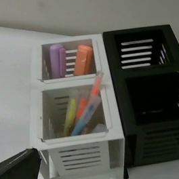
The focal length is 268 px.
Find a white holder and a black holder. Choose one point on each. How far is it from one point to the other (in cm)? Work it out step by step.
White holder: pixel (78, 156), depth ≈ 34.2 cm
Black holder: pixel (162, 143), depth ≈ 34.8 cm
Gap in the image plane ≈ 11.1 cm
Depth gap = 34.8 - 34.2 = 0.6 cm
Total distance = sqrt(gap in the image plane^2 + depth gap^2) = sqrt(11.1^2 + 0.6^2) = 11.1 cm
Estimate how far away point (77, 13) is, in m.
0.56
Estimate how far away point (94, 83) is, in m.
0.35
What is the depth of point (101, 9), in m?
0.54
